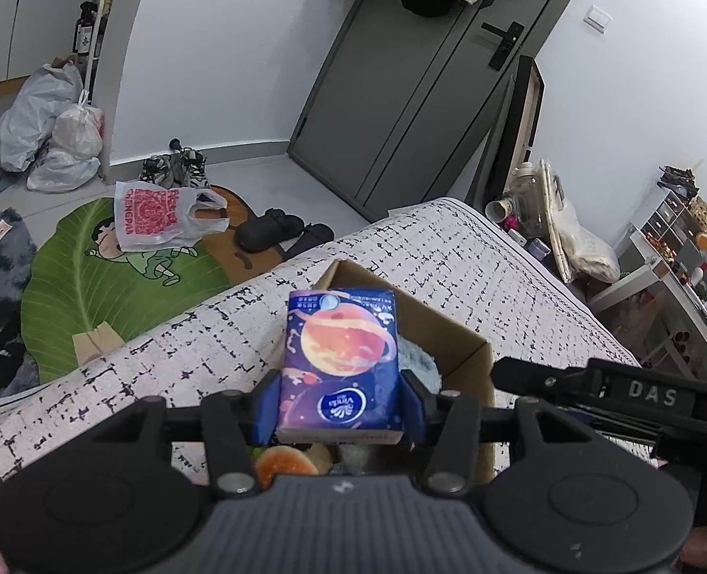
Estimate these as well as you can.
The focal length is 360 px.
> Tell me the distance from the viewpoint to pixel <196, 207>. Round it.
101 cm, roughly.
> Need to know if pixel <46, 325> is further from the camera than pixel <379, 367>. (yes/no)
yes
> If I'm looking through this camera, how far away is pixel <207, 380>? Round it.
Depth: 26 cm.
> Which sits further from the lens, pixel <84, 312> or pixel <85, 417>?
The farther one is pixel <84, 312>.
